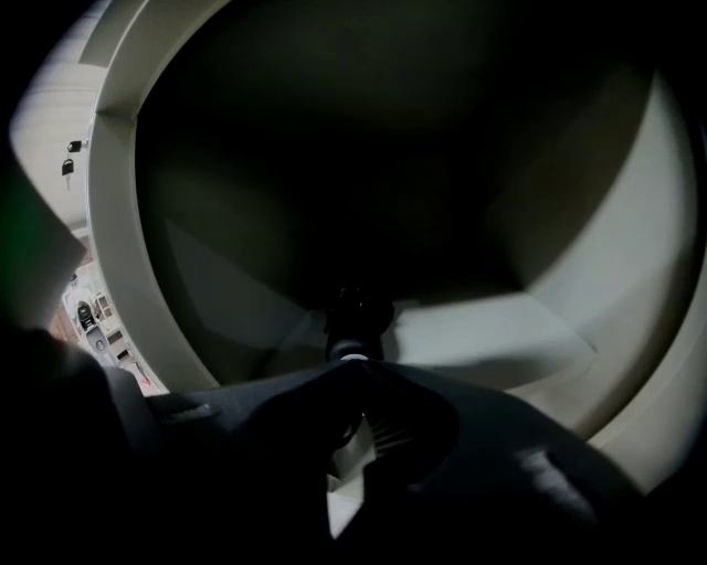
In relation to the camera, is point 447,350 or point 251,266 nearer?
point 447,350

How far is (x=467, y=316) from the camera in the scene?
148 millimetres

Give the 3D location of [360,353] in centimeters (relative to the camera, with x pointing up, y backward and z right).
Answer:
(-5.3, -11.4, 0.3)

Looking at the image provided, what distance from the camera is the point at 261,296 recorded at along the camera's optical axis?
0.540ft

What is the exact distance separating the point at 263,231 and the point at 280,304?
3.50 inches

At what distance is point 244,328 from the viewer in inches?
5.45

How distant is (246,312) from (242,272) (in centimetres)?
4.0

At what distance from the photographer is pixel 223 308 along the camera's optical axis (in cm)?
12.2

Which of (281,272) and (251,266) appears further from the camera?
(281,272)

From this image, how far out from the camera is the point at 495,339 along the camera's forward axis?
0.113 m

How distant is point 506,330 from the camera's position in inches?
4.56

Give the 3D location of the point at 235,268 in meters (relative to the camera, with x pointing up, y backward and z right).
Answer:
(0.010, -0.139, -0.115)

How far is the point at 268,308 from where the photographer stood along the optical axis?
6.81 inches

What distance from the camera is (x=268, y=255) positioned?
18.2 centimetres

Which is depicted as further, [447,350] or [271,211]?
[271,211]

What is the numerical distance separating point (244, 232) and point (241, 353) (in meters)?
0.120

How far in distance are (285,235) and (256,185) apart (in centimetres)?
7.4
